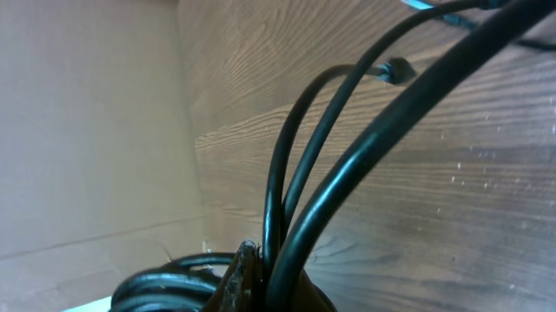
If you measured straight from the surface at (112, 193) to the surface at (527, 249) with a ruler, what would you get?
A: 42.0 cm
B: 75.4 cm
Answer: B
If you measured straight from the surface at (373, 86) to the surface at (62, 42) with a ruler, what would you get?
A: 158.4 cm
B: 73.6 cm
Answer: B
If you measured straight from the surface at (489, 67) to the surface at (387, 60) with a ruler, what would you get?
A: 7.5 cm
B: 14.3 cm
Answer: A
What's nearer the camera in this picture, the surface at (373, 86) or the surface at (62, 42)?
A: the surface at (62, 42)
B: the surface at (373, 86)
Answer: B
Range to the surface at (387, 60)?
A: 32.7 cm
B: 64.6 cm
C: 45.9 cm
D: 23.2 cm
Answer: D
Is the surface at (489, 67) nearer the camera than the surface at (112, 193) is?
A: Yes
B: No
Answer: A
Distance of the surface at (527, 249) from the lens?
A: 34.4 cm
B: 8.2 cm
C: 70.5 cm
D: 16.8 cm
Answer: D
